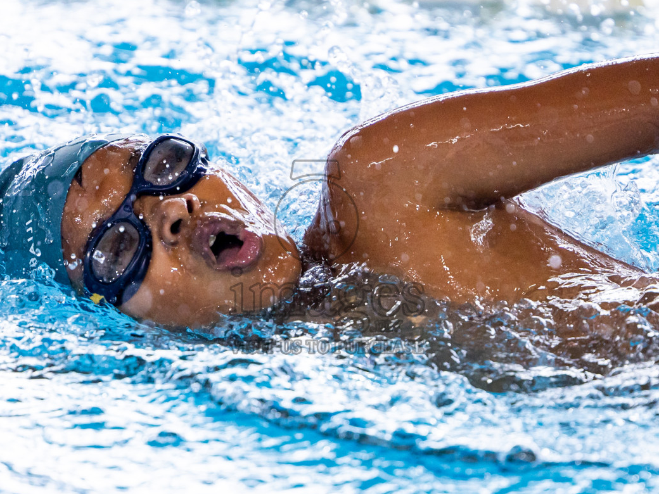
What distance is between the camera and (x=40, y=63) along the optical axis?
300 inches

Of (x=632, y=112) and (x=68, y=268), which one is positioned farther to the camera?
(x=68, y=268)

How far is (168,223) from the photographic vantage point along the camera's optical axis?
12.0 feet

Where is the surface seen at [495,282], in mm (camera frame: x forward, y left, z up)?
(3529, -315, -68)

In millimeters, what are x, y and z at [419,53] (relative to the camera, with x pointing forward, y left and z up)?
(8036, -388, 838)

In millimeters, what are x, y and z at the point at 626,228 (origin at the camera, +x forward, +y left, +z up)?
(5166, -827, 52)

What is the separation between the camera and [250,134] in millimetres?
6611

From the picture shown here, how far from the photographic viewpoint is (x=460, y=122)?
11.3 feet

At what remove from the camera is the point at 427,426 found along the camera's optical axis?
3.14 metres

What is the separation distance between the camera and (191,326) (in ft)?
12.5

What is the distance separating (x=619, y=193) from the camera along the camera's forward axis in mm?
5365

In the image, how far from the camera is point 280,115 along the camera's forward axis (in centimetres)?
697

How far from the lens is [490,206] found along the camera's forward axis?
12.1ft

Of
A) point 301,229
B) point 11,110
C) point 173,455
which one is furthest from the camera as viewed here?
point 11,110

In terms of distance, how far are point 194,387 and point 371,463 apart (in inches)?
23.9

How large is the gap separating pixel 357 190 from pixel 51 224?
67 cm

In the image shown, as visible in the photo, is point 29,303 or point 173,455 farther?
point 29,303

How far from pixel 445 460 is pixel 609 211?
7.51ft

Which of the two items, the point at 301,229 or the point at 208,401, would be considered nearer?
the point at 208,401

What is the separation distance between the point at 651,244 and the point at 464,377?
203cm

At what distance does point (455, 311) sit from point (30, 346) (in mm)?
987

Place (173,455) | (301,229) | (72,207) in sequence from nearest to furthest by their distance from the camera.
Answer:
(173,455), (72,207), (301,229)

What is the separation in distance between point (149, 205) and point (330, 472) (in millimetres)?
894
